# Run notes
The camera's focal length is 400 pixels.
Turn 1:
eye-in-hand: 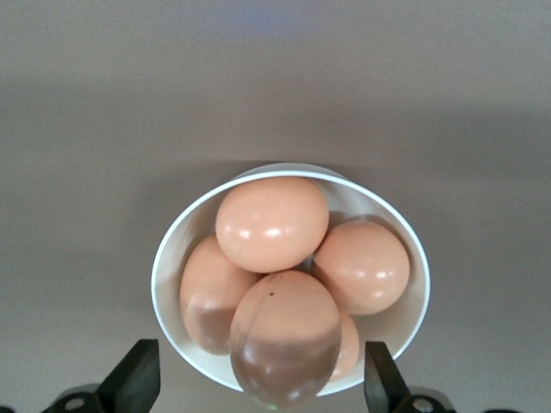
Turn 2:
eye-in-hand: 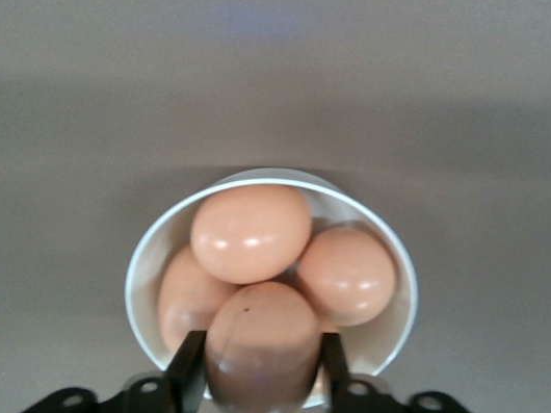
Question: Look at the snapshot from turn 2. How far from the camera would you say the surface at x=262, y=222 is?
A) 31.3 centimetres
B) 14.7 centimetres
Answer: B

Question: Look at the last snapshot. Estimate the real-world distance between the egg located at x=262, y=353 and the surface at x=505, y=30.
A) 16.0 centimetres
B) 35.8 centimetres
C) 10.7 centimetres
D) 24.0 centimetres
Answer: A

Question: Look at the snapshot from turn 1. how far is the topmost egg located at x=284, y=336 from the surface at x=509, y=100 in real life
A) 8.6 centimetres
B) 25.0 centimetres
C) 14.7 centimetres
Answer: C

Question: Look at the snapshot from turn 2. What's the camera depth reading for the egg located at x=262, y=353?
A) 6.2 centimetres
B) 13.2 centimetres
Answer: B

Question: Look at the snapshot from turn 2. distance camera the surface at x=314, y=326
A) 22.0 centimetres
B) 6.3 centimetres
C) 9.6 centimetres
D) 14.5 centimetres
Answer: D

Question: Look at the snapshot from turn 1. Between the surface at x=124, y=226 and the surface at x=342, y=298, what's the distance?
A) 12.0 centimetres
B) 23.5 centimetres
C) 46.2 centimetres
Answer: A

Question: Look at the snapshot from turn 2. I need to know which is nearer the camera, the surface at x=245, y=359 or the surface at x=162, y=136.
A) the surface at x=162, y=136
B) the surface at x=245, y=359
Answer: B

